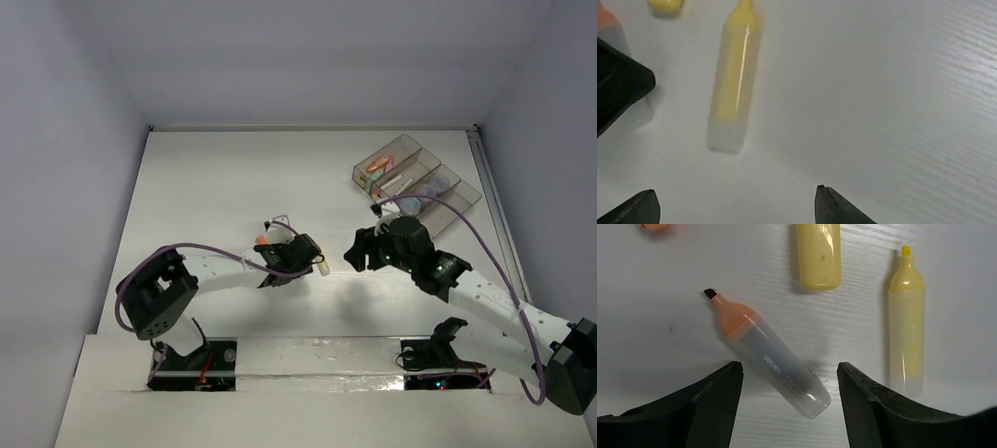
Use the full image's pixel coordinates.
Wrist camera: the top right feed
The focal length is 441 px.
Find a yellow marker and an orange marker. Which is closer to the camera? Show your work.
Yellow marker: pixel (734, 78), depth ≈ 26.6 cm
Orange marker: pixel (605, 22), depth ≈ 30.4 cm
Comparison: 26.6 < 30.4
Answer: yellow marker
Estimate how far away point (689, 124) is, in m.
0.288
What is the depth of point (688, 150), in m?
0.287
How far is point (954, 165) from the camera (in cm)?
23.3
